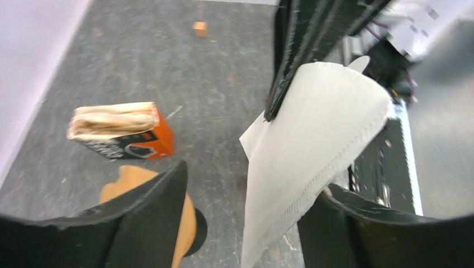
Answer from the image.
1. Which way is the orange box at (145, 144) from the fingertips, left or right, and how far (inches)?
6.6 inches to the left
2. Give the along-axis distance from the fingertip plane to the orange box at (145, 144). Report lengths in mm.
183 millimeters
